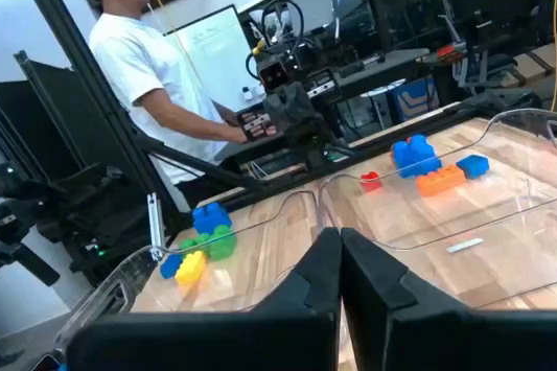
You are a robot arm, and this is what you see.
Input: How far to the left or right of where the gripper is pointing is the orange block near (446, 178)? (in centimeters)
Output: right by 19.2
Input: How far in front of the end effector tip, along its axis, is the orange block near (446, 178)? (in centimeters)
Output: 38.3
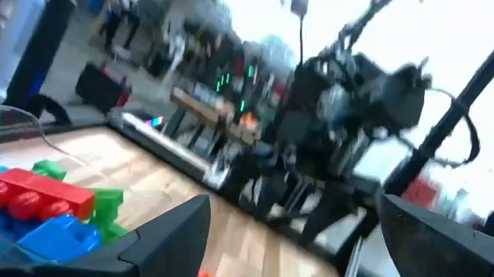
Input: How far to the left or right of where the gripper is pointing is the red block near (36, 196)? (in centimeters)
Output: left by 26.9
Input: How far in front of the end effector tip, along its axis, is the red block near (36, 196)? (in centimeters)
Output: 17.8
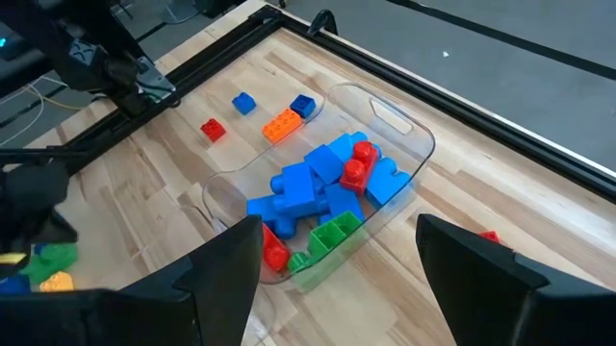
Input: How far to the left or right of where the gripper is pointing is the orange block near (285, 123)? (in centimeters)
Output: left by 5.9
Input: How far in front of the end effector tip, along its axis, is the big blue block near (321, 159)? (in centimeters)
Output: 33.3
